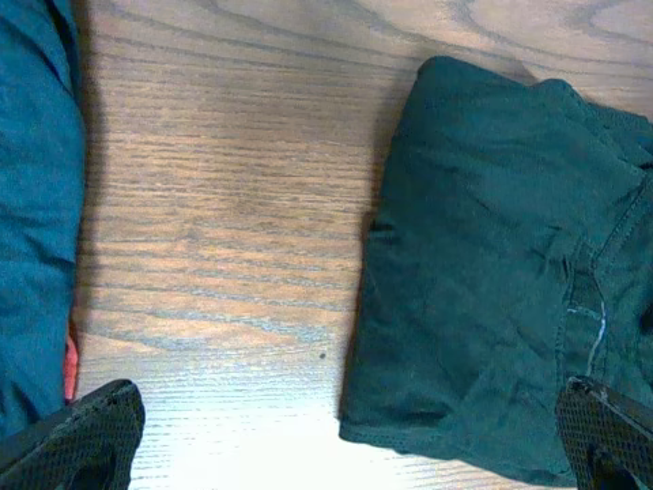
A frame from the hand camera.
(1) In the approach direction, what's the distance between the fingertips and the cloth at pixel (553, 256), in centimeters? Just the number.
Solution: 22.0
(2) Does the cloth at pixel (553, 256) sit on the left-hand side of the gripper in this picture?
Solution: no
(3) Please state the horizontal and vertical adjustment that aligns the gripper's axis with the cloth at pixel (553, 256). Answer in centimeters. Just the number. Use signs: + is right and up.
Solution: (15.0, -7.9)
